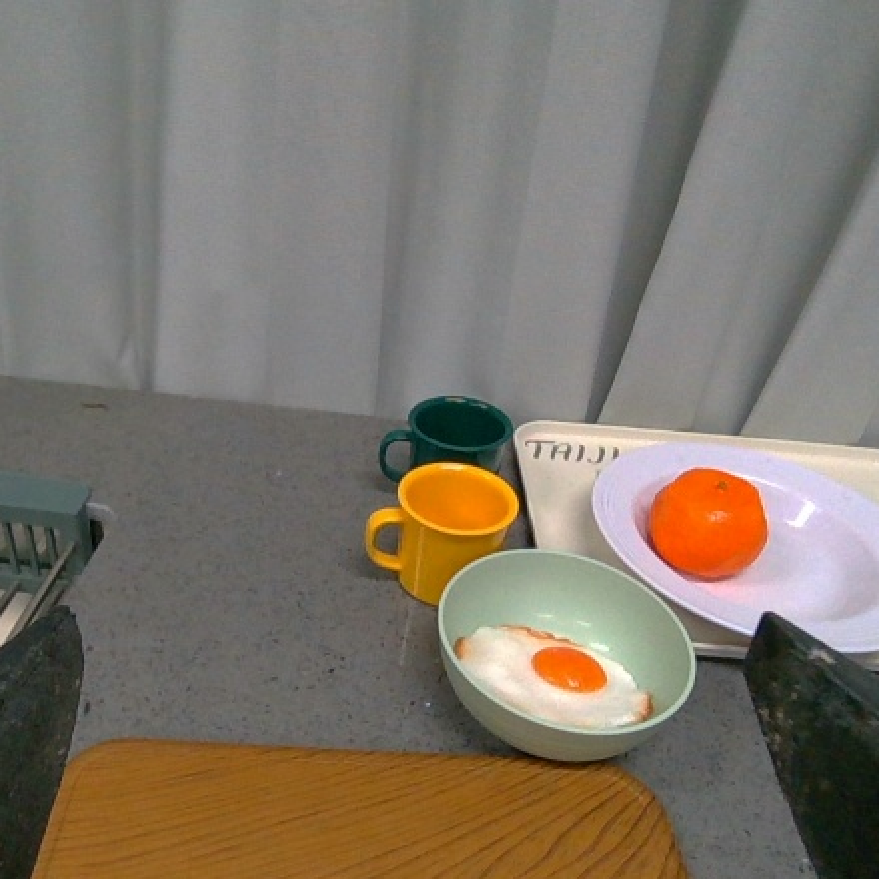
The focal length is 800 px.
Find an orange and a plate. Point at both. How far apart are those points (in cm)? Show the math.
Orange: at (706, 524), depth ≈ 51.4 cm
Plate: at (840, 570), depth ≈ 55.9 cm
Offset in the image plane ≈ 12.2 cm
Depth offset = 55.9 − 51.4 = 4.5 cm
Distance = √(offset in the image plane² + depth offset²) = √(12.2² + 4.5²) = 13.0 cm
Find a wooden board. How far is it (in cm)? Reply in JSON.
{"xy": [182, 848], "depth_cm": 35.2}
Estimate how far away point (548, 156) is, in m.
0.58
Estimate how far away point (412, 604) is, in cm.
51.5
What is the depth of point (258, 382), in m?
0.72
